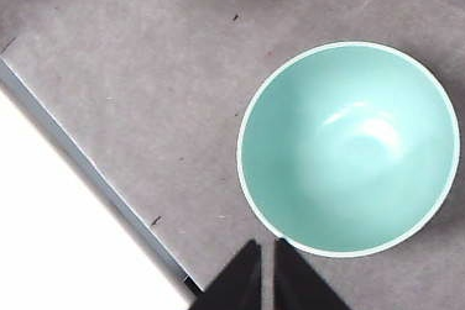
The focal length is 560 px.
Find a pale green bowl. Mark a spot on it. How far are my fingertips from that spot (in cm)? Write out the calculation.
Where the fingertips would meet: at (268, 258), depth ≈ 12.3 cm
Pale green bowl: at (349, 143), depth ≈ 35.2 cm
Forward = object depth − fingertip depth = 35.2 − 12.3 = 22.9 cm
Right of the fingertips ≈ 5.3 cm
Down from the fingertips ≈ -1.7 cm
Total distance = √(forward² + right² + down²) = √(22.9² + 5.3² + (-1.7)²) = 23.6 cm
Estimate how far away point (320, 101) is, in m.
0.35
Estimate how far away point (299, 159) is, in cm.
35.0
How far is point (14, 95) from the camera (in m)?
0.47
